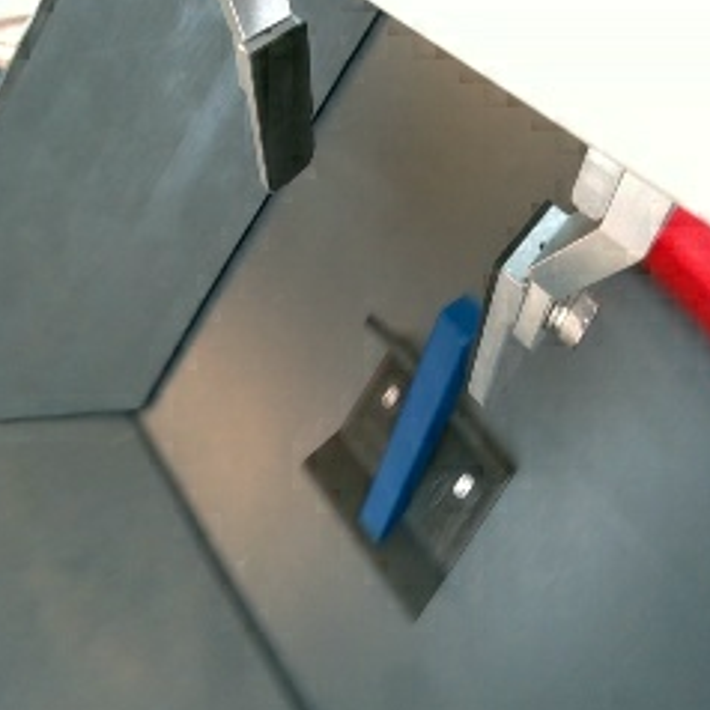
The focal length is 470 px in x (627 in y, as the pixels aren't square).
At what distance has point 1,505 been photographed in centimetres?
40.8

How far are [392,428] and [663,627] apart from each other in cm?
20.6

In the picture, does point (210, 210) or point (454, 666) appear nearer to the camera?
point (454, 666)

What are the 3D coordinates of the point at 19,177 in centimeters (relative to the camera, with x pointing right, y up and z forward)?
(-28.8, 11.5, 39.4)

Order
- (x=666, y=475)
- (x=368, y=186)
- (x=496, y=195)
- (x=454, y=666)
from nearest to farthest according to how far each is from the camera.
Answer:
(x=666, y=475) → (x=454, y=666) → (x=496, y=195) → (x=368, y=186)

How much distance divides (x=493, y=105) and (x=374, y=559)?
286 millimetres

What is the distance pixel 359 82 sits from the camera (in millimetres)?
425

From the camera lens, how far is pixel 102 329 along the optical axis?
44.4 centimetres

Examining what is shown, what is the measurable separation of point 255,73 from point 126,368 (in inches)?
15.09

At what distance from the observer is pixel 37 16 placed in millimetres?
370

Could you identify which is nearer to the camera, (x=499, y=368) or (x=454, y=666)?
(x=499, y=368)

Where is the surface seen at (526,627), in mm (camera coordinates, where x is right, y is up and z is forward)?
(122, -146, 331)

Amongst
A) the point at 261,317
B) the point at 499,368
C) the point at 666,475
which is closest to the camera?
the point at 499,368

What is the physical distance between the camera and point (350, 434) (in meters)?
0.386

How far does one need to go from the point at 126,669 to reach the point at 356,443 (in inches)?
8.85

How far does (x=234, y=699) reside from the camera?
0.371m

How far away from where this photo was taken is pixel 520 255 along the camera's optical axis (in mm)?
105

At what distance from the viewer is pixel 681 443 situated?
30.9 cm

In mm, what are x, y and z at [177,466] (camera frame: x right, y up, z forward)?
(-173, -82, 455)

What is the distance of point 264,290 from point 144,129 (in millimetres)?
147

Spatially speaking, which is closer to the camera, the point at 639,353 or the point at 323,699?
the point at 639,353

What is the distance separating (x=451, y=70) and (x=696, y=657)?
0.367 m

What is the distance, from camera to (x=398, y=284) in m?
0.392
